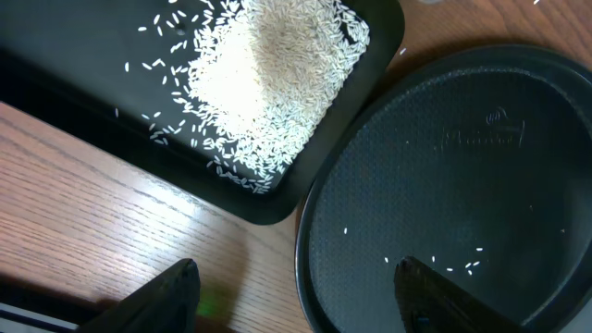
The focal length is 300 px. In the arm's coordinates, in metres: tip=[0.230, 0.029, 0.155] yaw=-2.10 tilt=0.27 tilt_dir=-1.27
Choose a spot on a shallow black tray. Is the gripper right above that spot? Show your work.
Shallow black tray: at (70, 40)
Going straight down, the gripper lands at: (260, 158)
Offset right in the picture ≈ -0.130 m
Offset up in the picture ≈ 0.089 m
Picture right, in the arm's axes = (cos(yaw), sin(yaw)) = (cos(-2.10), sin(-2.10)) = (-0.505, -0.863)
Picture up, in the arm's axes = (-sin(yaw), cos(yaw)) = (0.863, -0.505)
Move = offset right * picture right + offset up * picture up = -0.130 * (-0.505, -0.863) + 0.089 * (0.863, -0.505) = (0.142, 0.067) m
Target = tip + move = (0.230, 0.029) + (0.142, 0.067) = (0.372, 0.096) m
Distance to move = sqrt(0.142^2 + 0.067^2) = 0.157 m
Lined up (within 0.02 m)? 0.157 >= 0.02, so no
